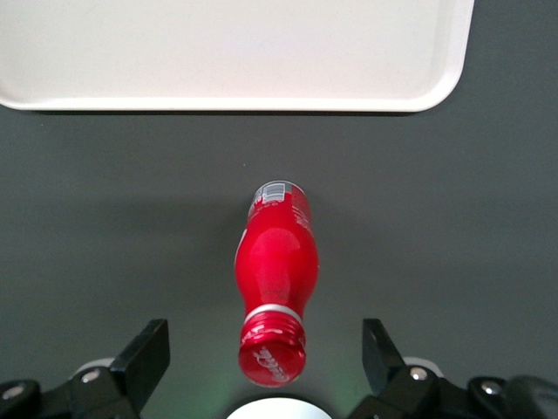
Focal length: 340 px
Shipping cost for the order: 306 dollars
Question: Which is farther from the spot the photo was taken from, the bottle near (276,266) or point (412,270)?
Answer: point (412,270)

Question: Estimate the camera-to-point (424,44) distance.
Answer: ~26.2 centimeters

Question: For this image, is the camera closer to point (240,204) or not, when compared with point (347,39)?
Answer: no

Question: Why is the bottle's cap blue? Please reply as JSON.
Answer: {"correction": "The bottle's cap is not blue; it is red."}

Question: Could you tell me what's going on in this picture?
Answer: A red bottle lies on a dark grey surface between a pair of black gripper fingers, with a pale tray beyond it.

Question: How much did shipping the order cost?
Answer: 306 dollars

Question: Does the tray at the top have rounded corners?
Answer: Yes, its visible corners are rounded.

